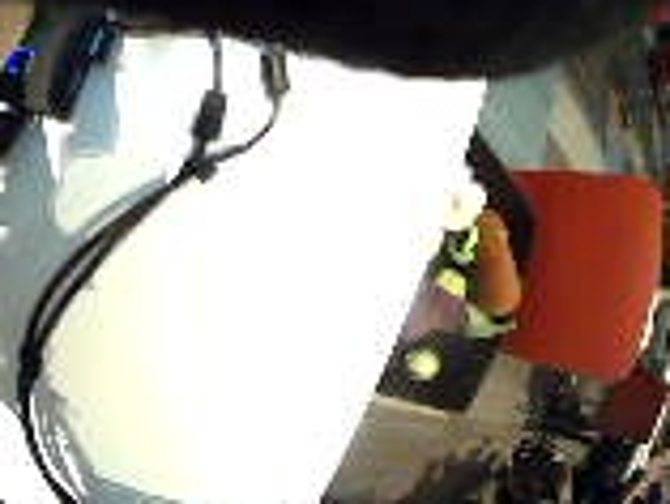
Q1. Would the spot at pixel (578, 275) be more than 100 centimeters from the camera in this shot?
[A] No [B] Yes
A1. A

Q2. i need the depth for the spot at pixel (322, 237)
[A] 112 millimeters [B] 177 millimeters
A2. B

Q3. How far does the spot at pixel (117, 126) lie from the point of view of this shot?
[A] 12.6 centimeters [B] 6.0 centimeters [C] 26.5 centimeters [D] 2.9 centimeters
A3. A

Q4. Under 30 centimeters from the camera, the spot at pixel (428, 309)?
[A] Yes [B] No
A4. B

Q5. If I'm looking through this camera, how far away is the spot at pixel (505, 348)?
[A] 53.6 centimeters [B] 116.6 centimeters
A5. A

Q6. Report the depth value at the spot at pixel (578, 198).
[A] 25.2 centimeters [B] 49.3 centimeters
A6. B

